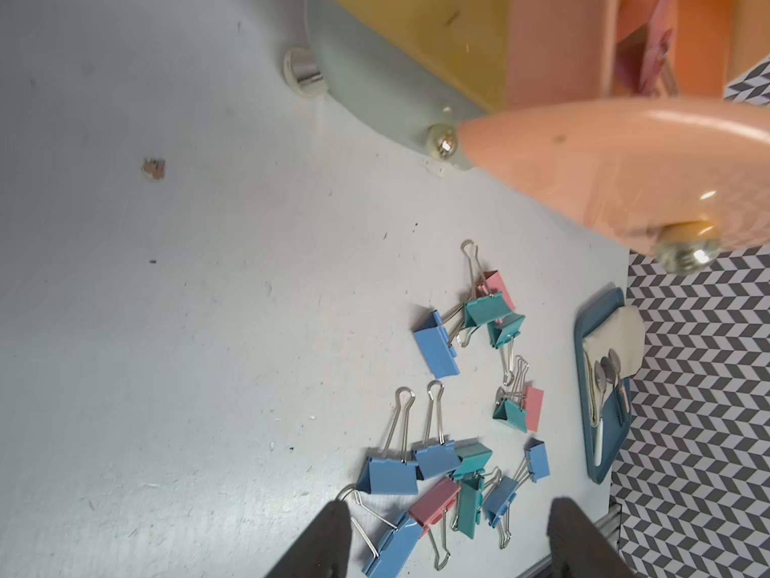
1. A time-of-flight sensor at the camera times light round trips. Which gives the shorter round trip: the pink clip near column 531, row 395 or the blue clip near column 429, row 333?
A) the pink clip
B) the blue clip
B) the blue clip
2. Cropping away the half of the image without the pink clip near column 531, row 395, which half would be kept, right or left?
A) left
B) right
B) right
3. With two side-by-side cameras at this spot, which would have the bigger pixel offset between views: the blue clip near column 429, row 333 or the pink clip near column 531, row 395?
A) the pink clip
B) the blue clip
B) the blue clip
